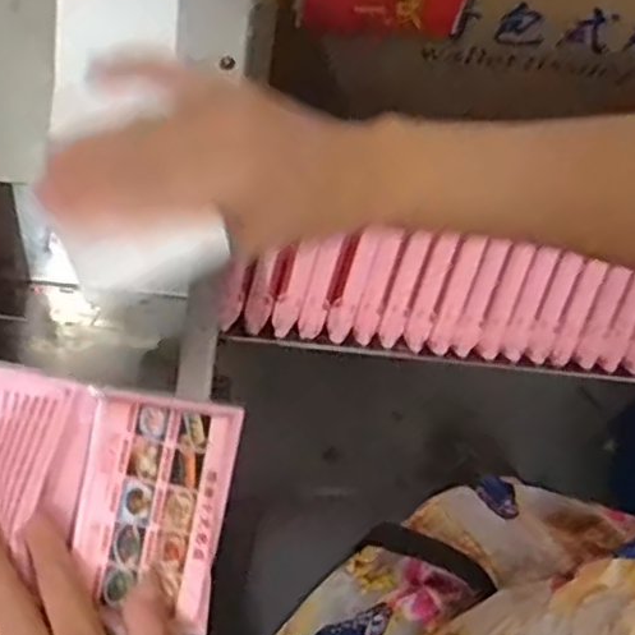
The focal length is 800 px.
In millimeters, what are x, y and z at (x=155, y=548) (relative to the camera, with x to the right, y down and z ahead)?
(-81, 116, 384)

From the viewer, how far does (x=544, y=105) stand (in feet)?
2.554

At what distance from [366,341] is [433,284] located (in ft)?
0.193

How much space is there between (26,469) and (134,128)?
0.587 feet

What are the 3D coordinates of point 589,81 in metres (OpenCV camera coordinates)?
(0.238, -0.206, 0.768)

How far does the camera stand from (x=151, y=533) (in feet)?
1.262

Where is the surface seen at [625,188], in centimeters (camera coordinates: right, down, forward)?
(13.6, -5.6, 38.4)

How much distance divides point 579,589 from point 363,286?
304mm

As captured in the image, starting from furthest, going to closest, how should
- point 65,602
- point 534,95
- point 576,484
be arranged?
point 576,484, point 534,95, point 65,602

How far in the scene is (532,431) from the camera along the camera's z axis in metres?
1.179

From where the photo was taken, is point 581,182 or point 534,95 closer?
point 581,182

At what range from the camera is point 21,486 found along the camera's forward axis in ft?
1.277

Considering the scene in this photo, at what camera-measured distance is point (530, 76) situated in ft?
2.468

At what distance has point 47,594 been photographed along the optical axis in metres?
0.358

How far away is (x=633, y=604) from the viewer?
24.9 centimetres

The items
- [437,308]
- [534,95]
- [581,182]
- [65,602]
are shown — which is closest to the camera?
[65,602]

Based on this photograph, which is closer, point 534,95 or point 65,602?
point 65,602

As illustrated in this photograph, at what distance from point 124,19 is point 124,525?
0.917ft

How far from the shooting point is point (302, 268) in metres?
0.542

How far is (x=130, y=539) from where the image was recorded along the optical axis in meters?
0.382

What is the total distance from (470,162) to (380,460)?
857mm

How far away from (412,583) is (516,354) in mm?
214
